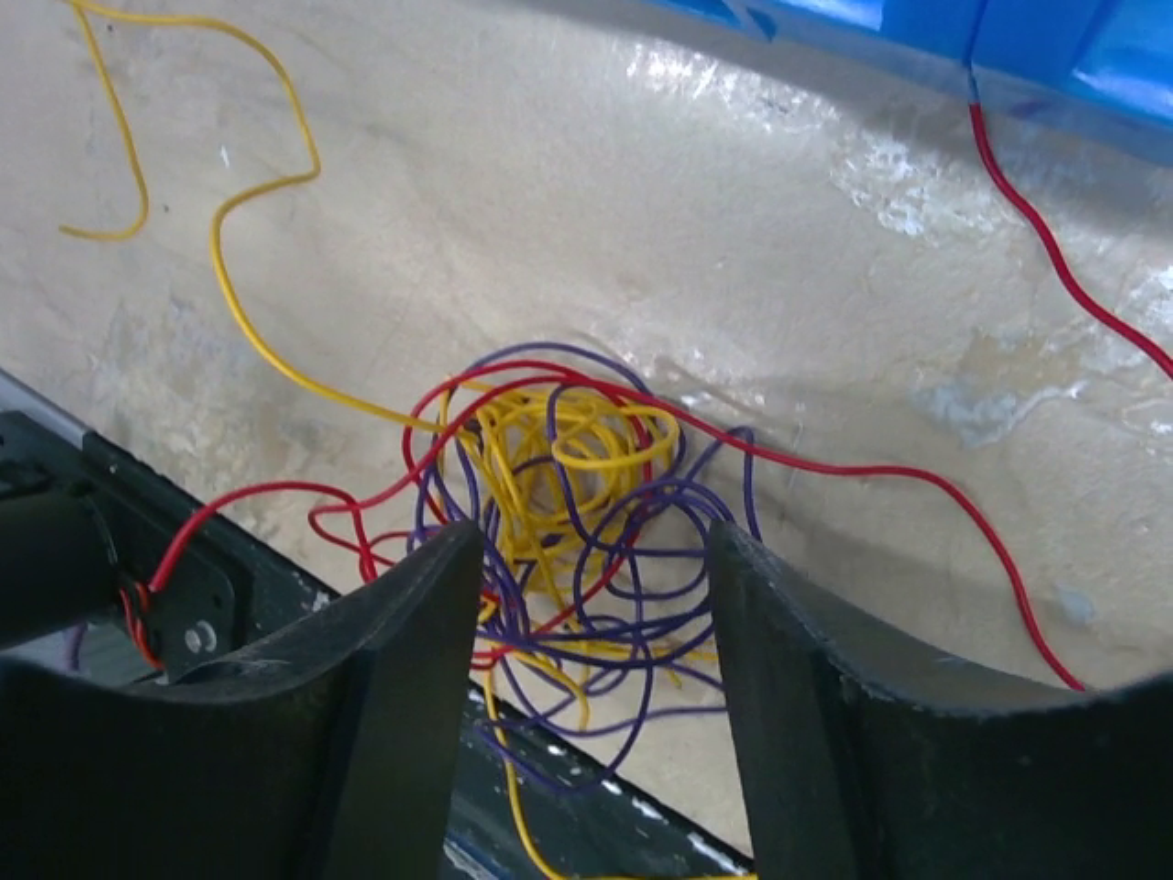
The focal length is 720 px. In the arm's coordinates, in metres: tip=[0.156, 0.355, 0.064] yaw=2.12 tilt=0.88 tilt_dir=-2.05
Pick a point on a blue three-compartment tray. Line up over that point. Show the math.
Blue three-compartment tray: pixel (1076, 65)
Where the gripper would land: (686, 498)
Offset right in the picture ≈ 0.077 m
Offset up in the picture ≈ 0.076 m
Picture right, in the arm's axes = (cos(yaw), sin(yaw)) = (cos(2.12), sin(2.12)) = (-0.522, 0.853)
Picture up, in the arm's axes = (-sin(yaw), cos(yaw)) = (-0.853, -0.522)
Move = offset right × picture right + offset up × picture up = 0.077 × (-0.522, 0.853) + 0.076 × (-0.853, -0.522) = (-0.105, 0.026) m
Target = tip + move = (0.156, 0.355) + (-0.105, 0.026) = (0.051, 0.381) m
Length of the move = √((-0.105)² + 0.026²) = 0.108 m
Lined up before the move (within 0.02 m)? 0.108 ≥ 0.02, so no
